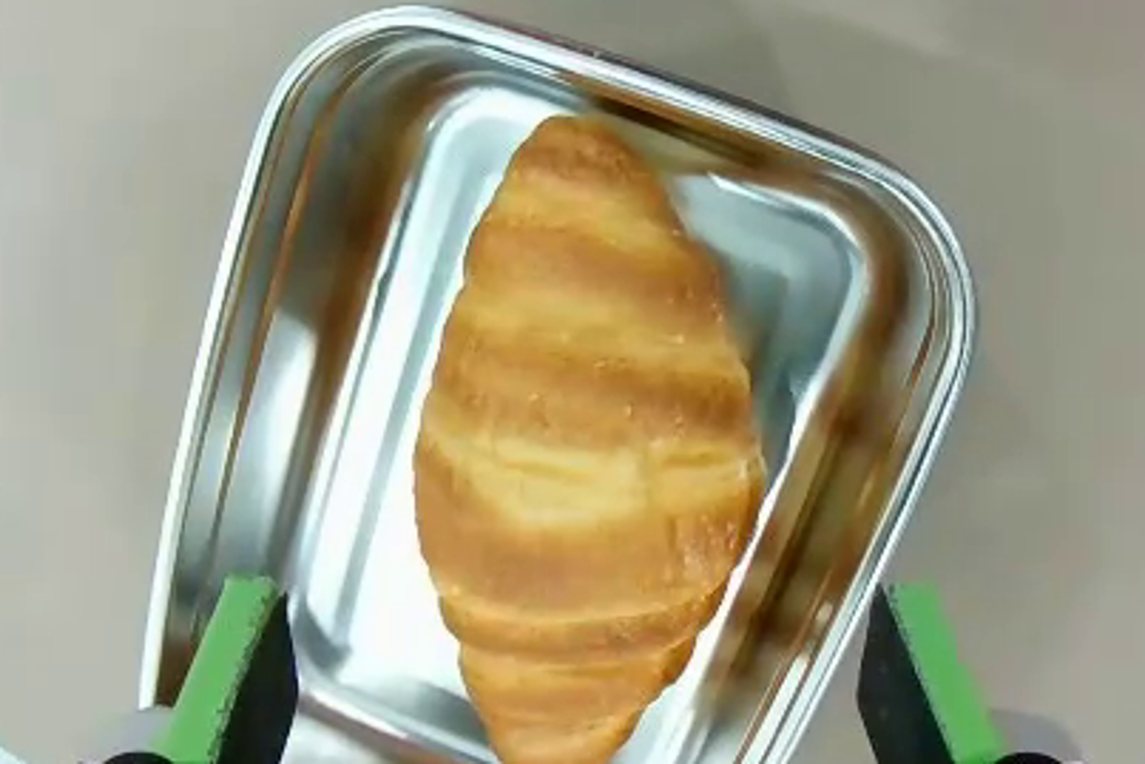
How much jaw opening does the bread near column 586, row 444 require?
about 67 mm
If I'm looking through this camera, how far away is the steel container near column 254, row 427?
about 204 mm
